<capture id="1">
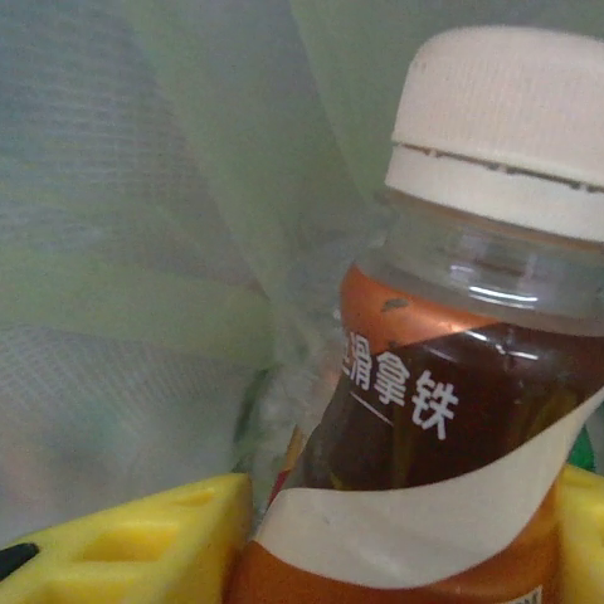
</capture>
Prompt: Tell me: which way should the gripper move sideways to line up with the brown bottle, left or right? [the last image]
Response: Right.

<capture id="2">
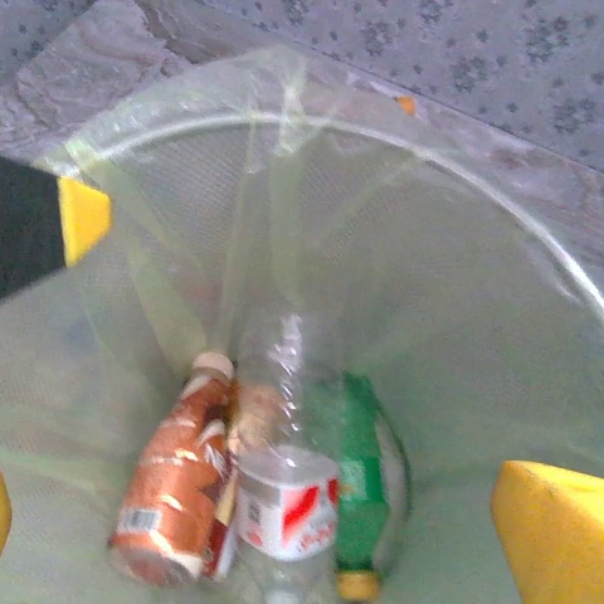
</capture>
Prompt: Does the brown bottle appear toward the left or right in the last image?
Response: Left.

